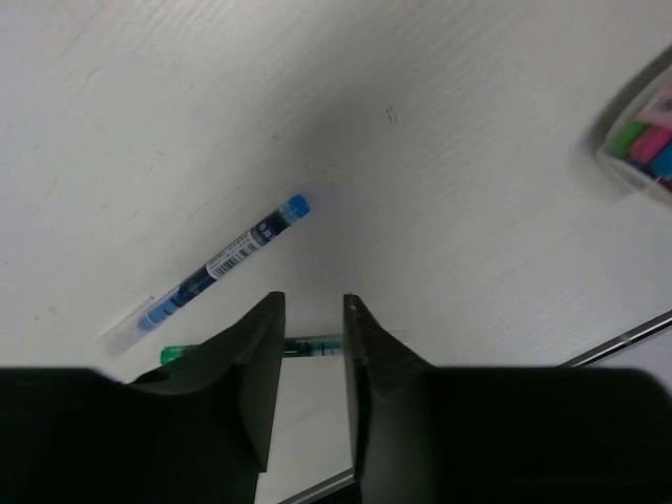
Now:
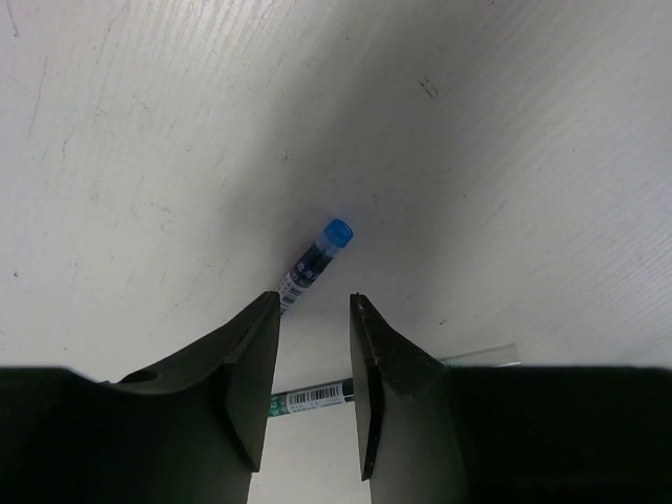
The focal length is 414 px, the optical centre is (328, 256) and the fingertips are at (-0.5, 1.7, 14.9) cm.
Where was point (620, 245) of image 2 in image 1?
[491, 263]
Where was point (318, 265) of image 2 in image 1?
[277, 228]
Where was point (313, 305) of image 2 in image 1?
[261, 262]
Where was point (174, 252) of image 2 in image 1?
[154, 192]
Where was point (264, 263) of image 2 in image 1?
[229, 219]
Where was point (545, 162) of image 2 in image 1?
[455, 189]
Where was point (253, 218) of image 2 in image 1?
[232, 181]
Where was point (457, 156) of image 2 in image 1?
[399, 169]
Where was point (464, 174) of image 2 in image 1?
[401, 184]
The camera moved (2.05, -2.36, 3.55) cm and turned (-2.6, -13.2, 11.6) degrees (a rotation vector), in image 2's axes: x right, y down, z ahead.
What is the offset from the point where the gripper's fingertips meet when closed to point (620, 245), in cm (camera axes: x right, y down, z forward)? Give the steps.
Match in image 1: (491, 263)
Lens distortion: small
Without the rotation = (491, 263) rotated by (2.6, 13.2, -11.6) degrees = (610, 196)
Shift in y = 196 - 245 = -49 px
Pixels from centre = 196 - 256 = -60 px
Depth = (focal length * move down - pixels from centre * move ahead) / shift = (414 * (-2.36) - (-60) * 3.55) / (-49) = (-977.04 - (-213)) / (-49) = -764.04 / (-49) = 15.6 cm
Right of the camera: about 11.2 cm
Down from the camera: about -0.4 cm
Offset = (right, down, depth) - fingertips = (11.2, -0.4, 15.6) - (-0.5, 1.7, 14.9) = (11.7, -2.1, 0.7) cm
Between the fingers? no
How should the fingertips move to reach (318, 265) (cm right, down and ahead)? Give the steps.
Match in image 1: (277, 228)
Lens distortion: small
Without the rotation = (277, 228) rotated by (2.6, 13.2, -11.6) degrees = (366, 210)
Shift in y = 210 - 265 = -55 px
Pixels from centre = 210 - 256 = -46 px
Depth = (focal length * move down - pixels from centre * move ahead) / shift = (414 * (-2.36) - (-46) * 3.55) / (-55) = (-977.04 - (-163.3)) / (-55) = -813.74 / (-55) = 14.8 cm
Right of the camera = (x - centre x) * depth / focal length = (318 - 328) * 14.8 / 414 = -0.4 cm
Down from the camera = (y - centre y) * depth / focal length = (265 - 256) * 14.8 / 414 = 0.3 cm
Offset = (right, down, depth) - fingertips = (-0.4, 0.3, 14.8) - (-0.5, 1.7, 14.9) = (0.1, -1.4, -0.1) cm
Between the fingers? maybe
